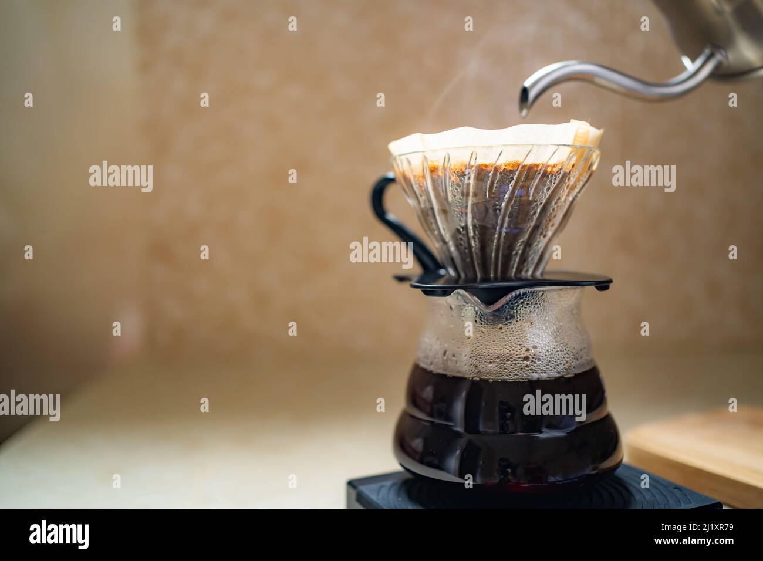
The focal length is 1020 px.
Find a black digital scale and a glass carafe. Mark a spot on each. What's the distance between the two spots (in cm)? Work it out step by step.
Black digital scale: pixel (579, 497), depth ≈ 54.3 cm
Glass carafe: pixel (507, 395), depth ≈ 53.4 cm
Difference across the image ≈ 6.8 cm
Depth difference = 54.3 - 53.4 = 0.9 cm
Total distance = sqrt(difference across the image^2 + depth difference^2) = sqrt(6.8^2 + 0.9^2) = 6.9 cm
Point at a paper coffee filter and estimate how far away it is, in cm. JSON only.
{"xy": [500, 137], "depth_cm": 54.1}
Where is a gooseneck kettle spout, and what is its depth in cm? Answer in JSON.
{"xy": [618, 78], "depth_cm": 59.5}
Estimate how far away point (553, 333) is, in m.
0.55
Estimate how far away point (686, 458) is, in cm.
64.4
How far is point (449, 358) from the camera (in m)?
0.56
